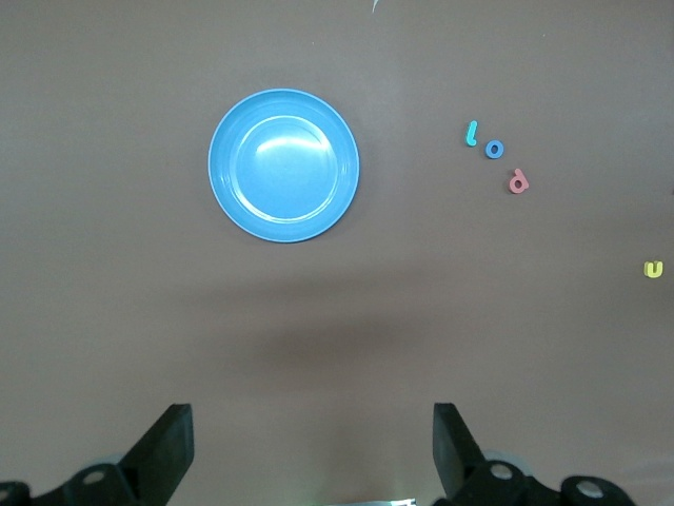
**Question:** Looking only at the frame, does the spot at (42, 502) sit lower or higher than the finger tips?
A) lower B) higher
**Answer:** A

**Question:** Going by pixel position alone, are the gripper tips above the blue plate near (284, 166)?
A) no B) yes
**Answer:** A

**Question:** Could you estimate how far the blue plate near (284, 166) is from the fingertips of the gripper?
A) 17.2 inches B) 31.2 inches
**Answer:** A

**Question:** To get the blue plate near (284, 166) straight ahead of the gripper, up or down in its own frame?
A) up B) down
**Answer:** A

